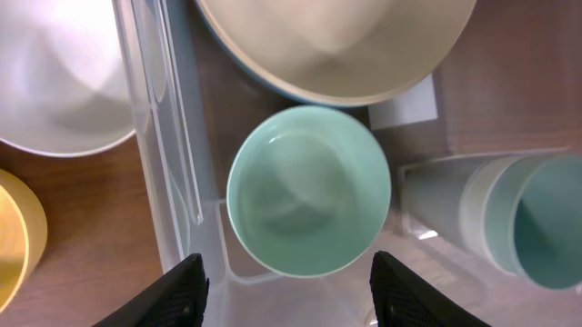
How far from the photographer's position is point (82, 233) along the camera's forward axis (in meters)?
0.225

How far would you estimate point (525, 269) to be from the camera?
182 millimetres

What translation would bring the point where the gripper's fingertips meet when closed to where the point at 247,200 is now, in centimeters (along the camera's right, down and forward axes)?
(-3.4, -0.5, 14.3)

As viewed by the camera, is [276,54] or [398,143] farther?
[398,143]

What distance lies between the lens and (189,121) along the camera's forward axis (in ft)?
0.781

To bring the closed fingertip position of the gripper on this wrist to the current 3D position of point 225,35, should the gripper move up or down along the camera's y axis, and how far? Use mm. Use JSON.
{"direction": "up", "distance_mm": 110}

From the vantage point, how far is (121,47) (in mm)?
221

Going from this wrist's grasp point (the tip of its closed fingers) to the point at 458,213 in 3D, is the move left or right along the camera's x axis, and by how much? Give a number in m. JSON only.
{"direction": "right", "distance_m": 0.112}

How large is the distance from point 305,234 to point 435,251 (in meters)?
0.147

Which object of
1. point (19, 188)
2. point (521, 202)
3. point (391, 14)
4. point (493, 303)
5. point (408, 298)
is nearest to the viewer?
point (408, 298)

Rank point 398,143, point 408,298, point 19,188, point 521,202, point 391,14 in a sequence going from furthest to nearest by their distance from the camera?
point 398,143, point 391,14, point 521,202, point 19,188, point 408,298

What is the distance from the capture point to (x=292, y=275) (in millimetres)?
207

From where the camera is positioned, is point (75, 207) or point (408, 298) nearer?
point (408, 298)

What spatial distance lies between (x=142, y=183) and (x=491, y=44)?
1.179ft

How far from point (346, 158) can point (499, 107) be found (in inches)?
7.57

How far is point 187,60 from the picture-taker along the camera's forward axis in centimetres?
23.5

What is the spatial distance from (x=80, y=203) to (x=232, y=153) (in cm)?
12.1

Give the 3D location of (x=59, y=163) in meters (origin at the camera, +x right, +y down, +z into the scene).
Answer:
(-0.174, 0.000, 0.219)

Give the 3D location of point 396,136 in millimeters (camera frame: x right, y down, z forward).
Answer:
(99, -26, 280)

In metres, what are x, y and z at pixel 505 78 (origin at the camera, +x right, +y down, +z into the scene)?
(0.224, -0.090, 0.307)

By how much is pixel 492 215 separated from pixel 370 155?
0.282 feet

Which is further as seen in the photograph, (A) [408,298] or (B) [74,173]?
(B) [74,173]

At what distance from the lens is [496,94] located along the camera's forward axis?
30.5 centimetres

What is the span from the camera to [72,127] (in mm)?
220

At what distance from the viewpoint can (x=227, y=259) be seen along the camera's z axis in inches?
9.90

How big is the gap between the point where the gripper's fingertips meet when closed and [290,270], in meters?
0.123

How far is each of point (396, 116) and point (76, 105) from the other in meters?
0.265
